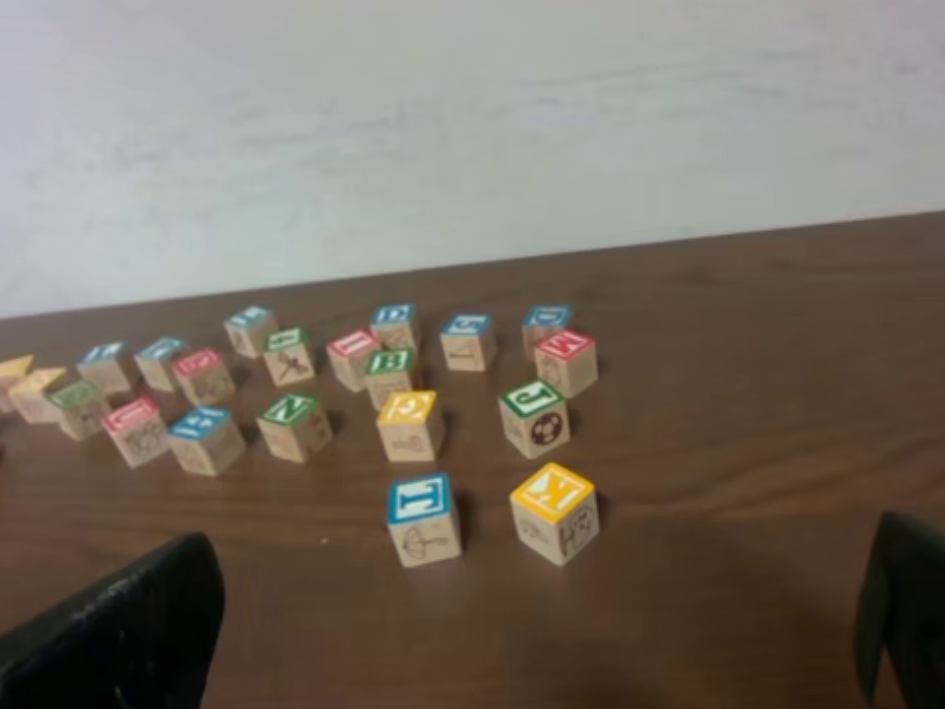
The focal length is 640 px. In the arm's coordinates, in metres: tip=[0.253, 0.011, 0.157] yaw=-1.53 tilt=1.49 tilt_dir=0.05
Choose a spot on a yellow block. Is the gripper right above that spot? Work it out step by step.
Yellow block: at (558, 489)
Spot straight below the gripper: below the picture
Error right in the picture: about -0.006 m
Error up in the picture: about 0.167 m
Picture right, in the arm's axes = (cos(yaw), sin(yaw)) = (cos(-1.53), sin(-1.53)) = (0.041, -0.999)
Picture up, in the arm's axes = (-sin(yaw), cos(yaw)) = (0.999, 0.041)
Move = error right * picture right + error up * picture up = -0.006 * (0.041, -0.999) + 0.167 * (0.999, 0.041) = (0.167, 0.013) m
Target = tip + move = (0.253, 0.011) + (0.167, 0.013) = (0.420, 0.024) m
Distance to move = sqrt(0.167^2 + 0.013^2) = 0.168 m
Lined up (within 0.02 m)? 0.168 >= 0.02, so no
